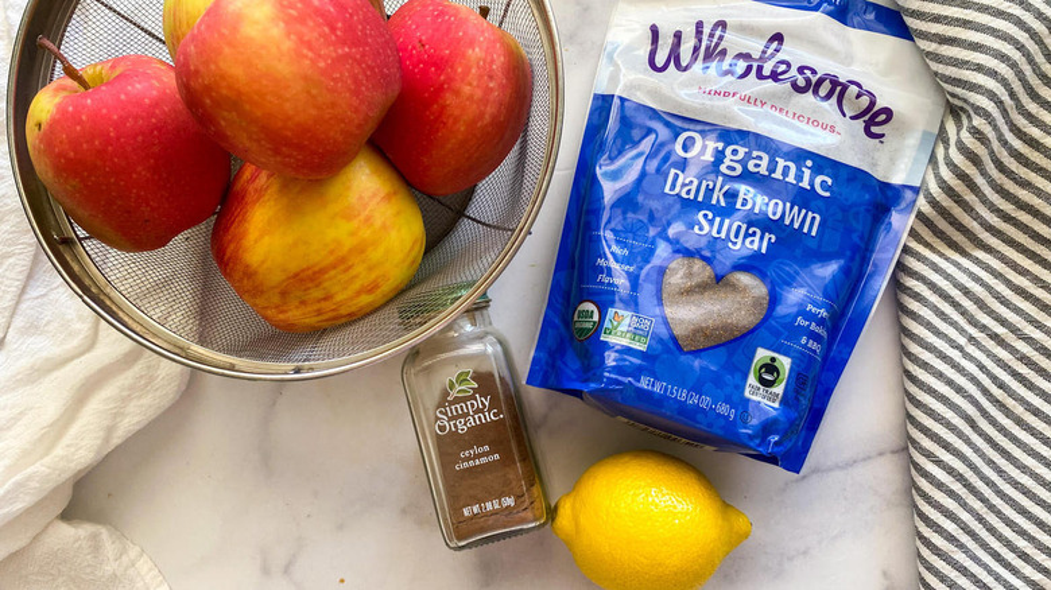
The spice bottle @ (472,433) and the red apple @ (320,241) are 12.3 cm apart.
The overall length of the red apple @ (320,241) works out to 7.9 cm.
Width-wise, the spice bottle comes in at 4.6 cm.
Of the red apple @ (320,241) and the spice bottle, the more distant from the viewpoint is the spice bottle.
